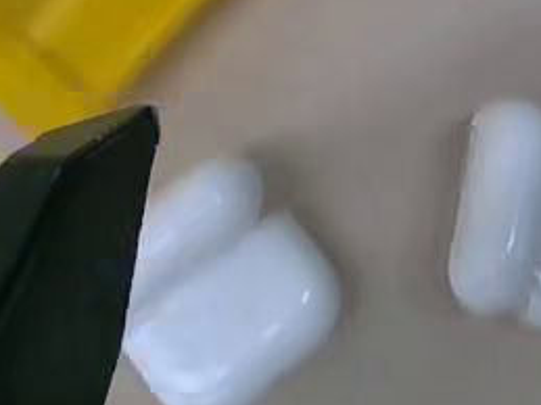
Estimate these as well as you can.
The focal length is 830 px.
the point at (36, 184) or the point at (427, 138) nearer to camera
The point at (36, 184)
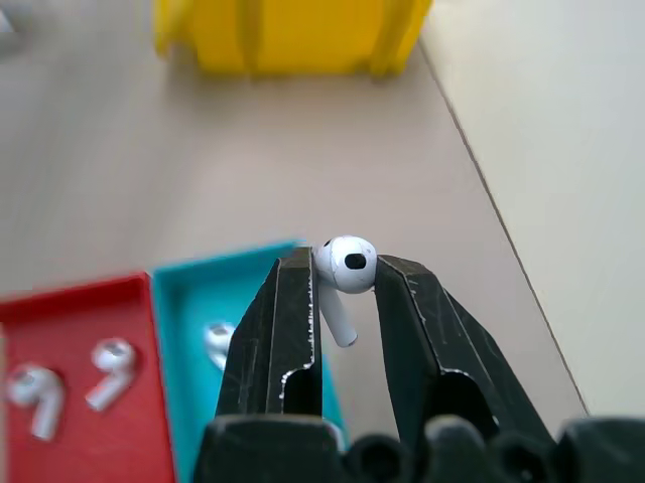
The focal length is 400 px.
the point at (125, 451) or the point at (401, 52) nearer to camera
The point at (125, 451)
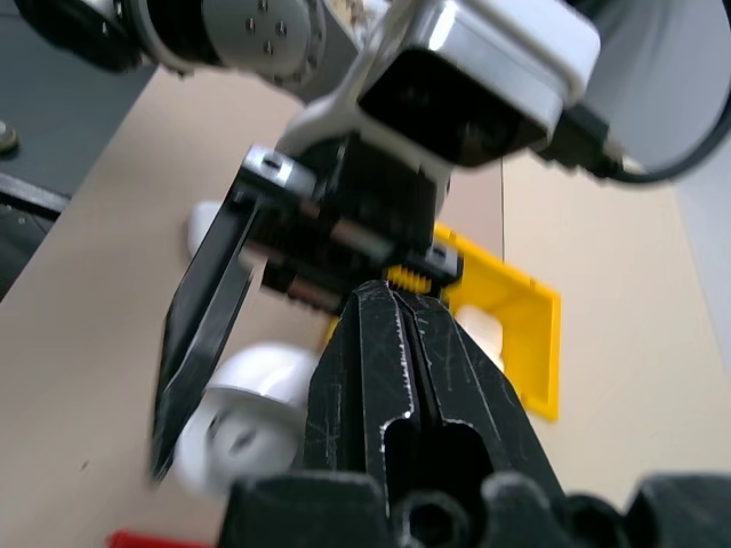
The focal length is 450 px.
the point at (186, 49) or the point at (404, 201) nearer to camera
The point at (404, 201)
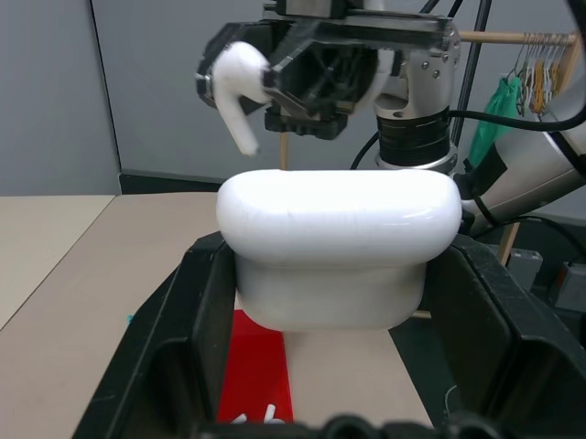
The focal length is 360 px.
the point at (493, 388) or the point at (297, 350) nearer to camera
The point at (493, 388)
